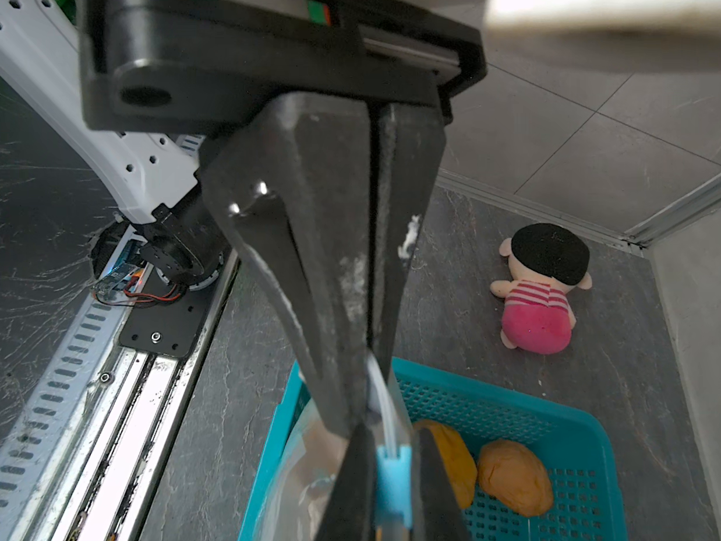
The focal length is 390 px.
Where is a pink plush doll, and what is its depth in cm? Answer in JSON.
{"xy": [550, 255], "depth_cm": 56.2}
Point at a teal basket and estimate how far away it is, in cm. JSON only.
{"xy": [573, 539], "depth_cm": 40.4}
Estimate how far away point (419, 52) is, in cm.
11.2
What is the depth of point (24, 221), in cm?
42.7
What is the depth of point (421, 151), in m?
0.104
